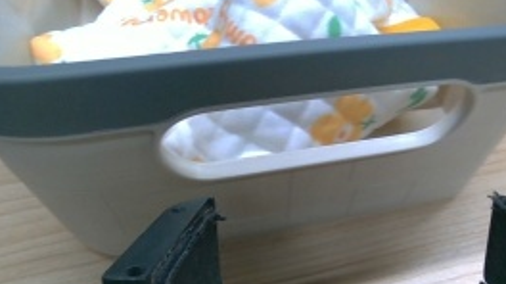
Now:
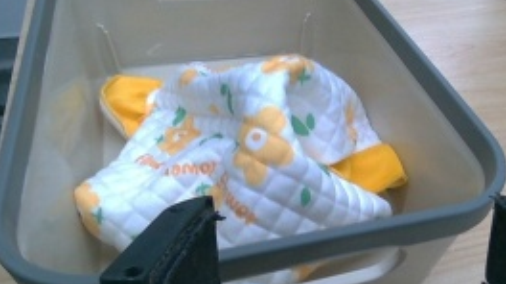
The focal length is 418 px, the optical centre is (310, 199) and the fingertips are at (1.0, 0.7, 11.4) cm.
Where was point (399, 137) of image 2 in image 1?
[443, 11]
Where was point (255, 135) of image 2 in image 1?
out of view
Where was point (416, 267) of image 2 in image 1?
[477, 141]
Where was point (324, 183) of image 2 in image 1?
[359, 18]
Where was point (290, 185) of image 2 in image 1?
[314, 10]
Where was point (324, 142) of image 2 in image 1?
out of view
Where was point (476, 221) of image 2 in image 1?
out of view
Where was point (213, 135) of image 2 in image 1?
out of view
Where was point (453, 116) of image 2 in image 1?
out of view
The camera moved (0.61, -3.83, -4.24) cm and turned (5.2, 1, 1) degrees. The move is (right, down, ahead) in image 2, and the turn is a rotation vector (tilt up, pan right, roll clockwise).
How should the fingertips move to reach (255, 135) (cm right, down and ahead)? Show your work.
Match in image 1: out of view, so can't triangulate
Depth ≈ 16.7 cm
Right of the camera = (x − centre x) × depth ÷ focal length = (255 − 310) × 16.7 ÷ 418 = -2.2 cm
Down from the camera = (y − centre y) × depth ÷ focal length = (135 − 199) × 16.7 ÷ 418 = -2.6 cm
Offset = (right, down, depth) − fingertips = (-2.2, -2.6, 16.7) − (1.0, 0.7, 11.4) = (-3.2, -3.3, 5.3) cm
Between the fingers? no
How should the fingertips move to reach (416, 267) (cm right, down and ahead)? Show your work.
Match in image 1: (477, 141)
Lens distortion: small
Corrected for the turn = (477, 141) rotated by (-5.2, -1, -1) degrees = (467, 177)
Parallax in y = 177 − 267 = -90 px
Pixels from centre = 177 − 199 = -22 px
Depth = (focal length × move down − pixels from centre × move ahead) ÷ parallax = (418 × (-3.83) − (-22) × (-4.24)) ÷ (-90) = (-1600.94 − 93.28) ÷ (-90) = -1694.22 ÷ (-90) = 18.8 cm
Right of the camera = (x − centre x) × depth ÷ focal length = (416 − 310) × 18.8 ÷ 418 = 4.8 cm
Down from the camera = (y − centre y) × depth ÷ focal length = (267 − 199) × 18.8 ÷ 418 = 3.1 cm
Offset = (right, down, depth) − fingertips = (4.8, 3.1, 18.8) − (1.0, 0.7, 11.4) = (3.8, 2.4, 7.4) cm
Between the fingers? no
